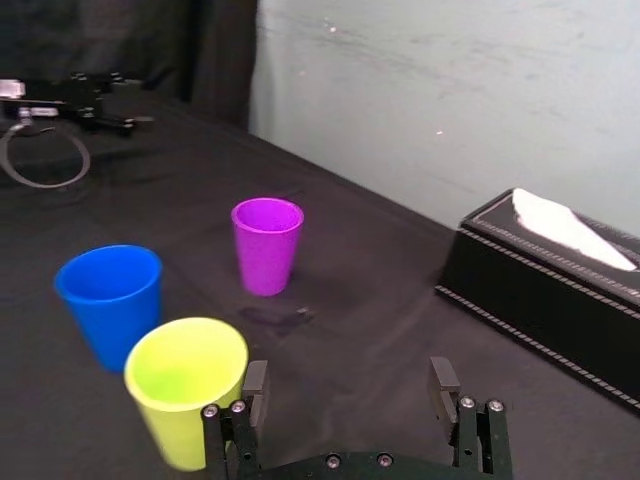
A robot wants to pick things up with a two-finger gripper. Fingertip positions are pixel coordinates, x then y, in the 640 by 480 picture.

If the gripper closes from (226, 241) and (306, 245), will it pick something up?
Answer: Yes

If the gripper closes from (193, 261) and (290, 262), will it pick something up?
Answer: No

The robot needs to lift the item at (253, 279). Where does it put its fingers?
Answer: [[222, 238], [310, 243]]

